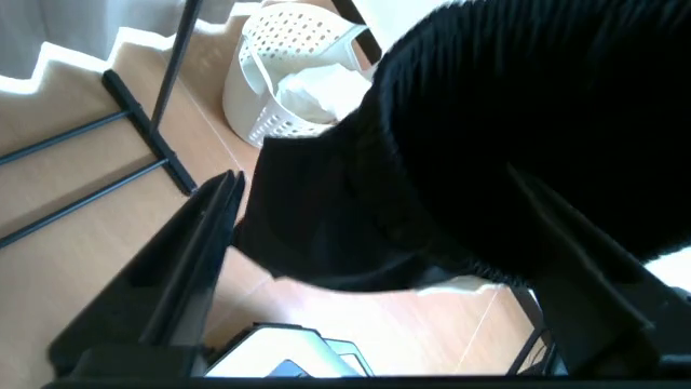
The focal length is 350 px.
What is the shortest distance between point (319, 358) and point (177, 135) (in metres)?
0.74

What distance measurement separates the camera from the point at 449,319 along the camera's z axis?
4.948 feet

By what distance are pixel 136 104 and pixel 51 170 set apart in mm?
269

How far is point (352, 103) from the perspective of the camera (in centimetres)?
107.8

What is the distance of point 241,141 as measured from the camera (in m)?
1.16

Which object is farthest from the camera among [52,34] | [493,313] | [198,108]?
[493,313]

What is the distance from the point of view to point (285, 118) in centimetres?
96.8

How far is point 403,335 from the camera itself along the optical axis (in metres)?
1.34

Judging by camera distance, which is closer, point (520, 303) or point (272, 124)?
point (272, 124)

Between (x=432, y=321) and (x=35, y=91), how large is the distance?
1494 mm

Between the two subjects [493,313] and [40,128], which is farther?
[493,313]

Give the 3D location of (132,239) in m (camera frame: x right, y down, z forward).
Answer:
(-0.552, 0.113, 0.915)

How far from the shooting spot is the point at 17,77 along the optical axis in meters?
0.83

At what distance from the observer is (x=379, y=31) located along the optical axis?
147.0cm

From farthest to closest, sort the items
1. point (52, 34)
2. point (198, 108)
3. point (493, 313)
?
point (493, 313), point (198, 108), point (52, 34)

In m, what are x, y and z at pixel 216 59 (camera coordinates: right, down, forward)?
(-0.425, -0.457, 1.174)

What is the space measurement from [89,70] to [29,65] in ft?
0.44

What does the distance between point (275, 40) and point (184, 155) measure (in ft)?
1.51

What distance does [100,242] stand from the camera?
34.36 inches

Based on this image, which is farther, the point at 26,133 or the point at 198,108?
the point at 198,108

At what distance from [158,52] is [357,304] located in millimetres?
1048

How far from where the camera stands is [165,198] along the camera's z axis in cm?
98.3

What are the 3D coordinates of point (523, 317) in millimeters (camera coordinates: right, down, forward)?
(932, 627, 1810)
